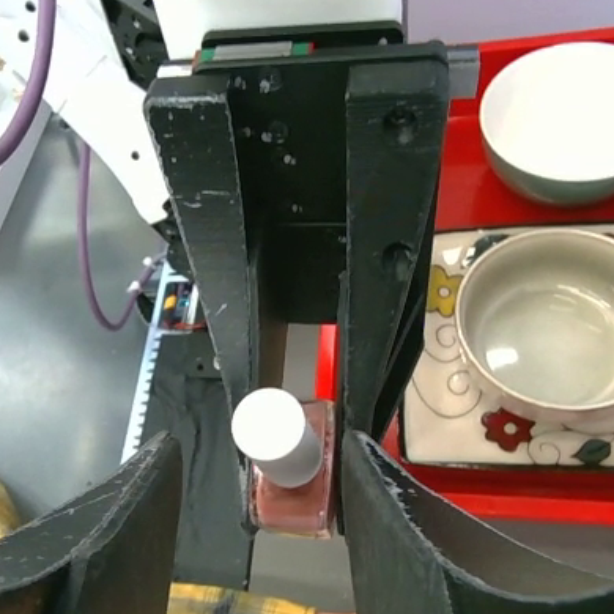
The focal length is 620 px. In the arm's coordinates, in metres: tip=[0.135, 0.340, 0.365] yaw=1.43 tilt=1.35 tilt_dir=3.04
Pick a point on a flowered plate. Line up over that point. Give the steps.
Flowered plate: at (454, 427)
Spot straight below the gripper: (261, 446)
Gap right in the image: about 0.081 m
Gap up in the image: about 0.118 m
Image right, in the arm's axes = (cos(yaw), sin(yaw)) = (cos(1.43), sin(1.43)) = (0.140, 0.990)
Image up, in the arm's axes = (-sin(yaw), cos(yaw)) = (-0.990, 0.140)
Move = gap right * image right + gap up * image up = 0.081 * (0.140, 0.990) + 0.118 * (-0.990, 0.140) = (-0.105, 0.097) m
Goal = tip + move = (0.135, 0.340) + (-0.105, 0.097) = (0.030, 0.437) m
Distance to move = sqrt((-0.105)^2 + 0.097^2) = 0.143 m
Already lined up (within 0.02 m)? 0.143 >= 0.02, so no
